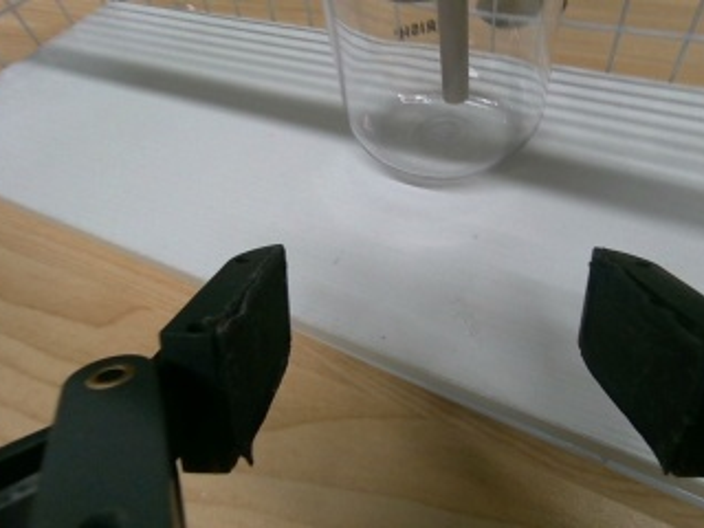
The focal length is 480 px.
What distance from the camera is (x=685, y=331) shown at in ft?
0.216

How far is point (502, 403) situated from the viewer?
0.122m

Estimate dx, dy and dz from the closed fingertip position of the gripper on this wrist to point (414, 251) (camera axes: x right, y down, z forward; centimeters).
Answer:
(0.1, -1.0, 4.4)

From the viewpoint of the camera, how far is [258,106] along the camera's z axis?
0.724 ft

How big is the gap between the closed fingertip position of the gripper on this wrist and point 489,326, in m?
0.032

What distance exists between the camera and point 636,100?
0.181m

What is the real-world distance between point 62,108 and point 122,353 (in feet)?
0.483

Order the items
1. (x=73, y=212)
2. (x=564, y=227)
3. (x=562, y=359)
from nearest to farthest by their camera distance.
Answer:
(x=562, y=359), (x=564, y=227), (x=73, y=212)

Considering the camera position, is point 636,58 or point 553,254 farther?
point 636,58

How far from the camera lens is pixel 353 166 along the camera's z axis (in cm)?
18.5

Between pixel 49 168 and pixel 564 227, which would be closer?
pixel 564 227

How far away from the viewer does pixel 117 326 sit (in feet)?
0.594

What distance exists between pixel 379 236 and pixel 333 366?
0.045m

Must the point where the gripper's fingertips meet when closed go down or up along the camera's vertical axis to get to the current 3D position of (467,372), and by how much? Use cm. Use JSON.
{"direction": "down", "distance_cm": 2.3}

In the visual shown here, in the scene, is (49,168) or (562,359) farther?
(49,168)

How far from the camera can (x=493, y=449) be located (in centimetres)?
13.0

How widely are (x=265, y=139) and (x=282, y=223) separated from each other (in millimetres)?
50

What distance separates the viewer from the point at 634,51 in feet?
0.736

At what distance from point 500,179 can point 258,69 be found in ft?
0.460

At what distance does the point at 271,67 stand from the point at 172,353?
20.6cm

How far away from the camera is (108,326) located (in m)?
0.182

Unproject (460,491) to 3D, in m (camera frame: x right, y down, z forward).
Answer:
(0.029, 0.061, 0.125)

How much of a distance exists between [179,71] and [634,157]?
0.218 metres

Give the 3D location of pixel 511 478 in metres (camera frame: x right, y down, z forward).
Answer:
(0.043, 0.058, 0.124)

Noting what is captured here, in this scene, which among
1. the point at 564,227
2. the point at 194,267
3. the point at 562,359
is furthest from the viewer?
the point at 194,267

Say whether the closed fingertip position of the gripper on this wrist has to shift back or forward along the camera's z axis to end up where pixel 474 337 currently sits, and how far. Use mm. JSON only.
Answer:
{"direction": "forward", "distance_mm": 22}

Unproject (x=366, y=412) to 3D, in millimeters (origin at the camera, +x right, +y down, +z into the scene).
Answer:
(5, 44, 143)
